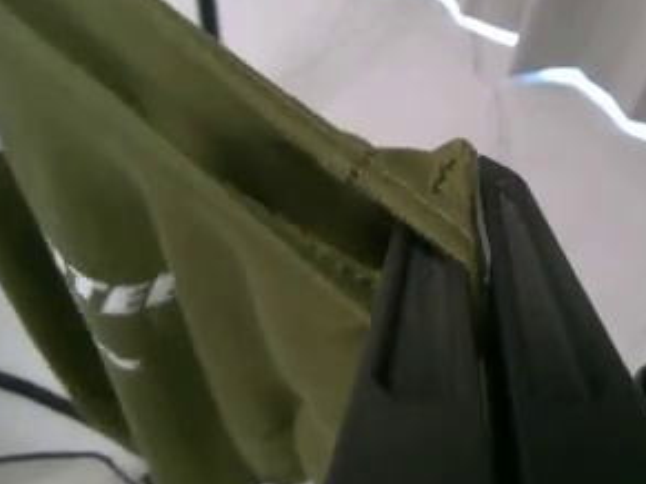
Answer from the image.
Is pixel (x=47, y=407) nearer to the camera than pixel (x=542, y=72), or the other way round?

pixel (x=47, y=407)

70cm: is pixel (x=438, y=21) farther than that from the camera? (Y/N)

Y

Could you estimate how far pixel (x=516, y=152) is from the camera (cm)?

130

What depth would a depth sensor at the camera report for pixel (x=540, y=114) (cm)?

136

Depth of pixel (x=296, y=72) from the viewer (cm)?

139

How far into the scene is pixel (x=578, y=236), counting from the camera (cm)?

121

